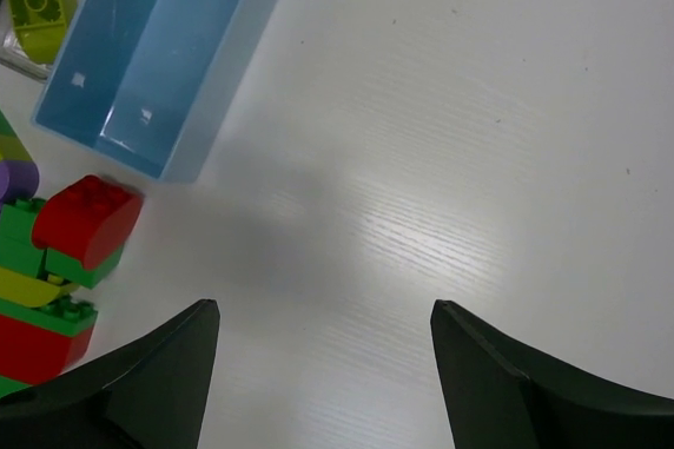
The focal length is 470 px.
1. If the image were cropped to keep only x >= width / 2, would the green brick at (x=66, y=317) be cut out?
yes
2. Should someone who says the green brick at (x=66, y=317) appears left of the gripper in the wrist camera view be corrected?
no
